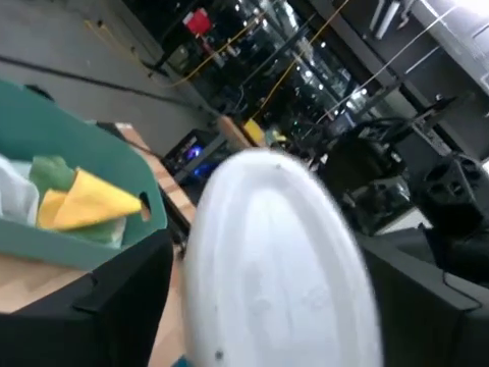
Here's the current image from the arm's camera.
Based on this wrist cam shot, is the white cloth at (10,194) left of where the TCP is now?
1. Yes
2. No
1. Yes
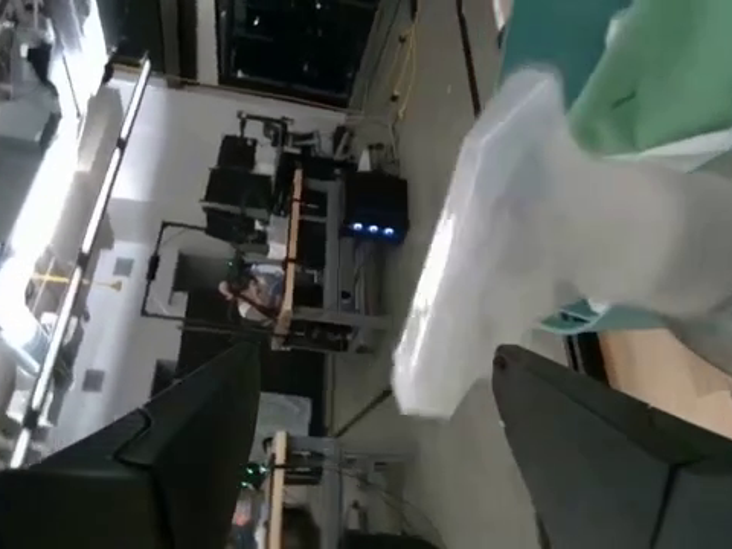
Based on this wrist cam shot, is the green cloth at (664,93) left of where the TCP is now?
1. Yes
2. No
2. No
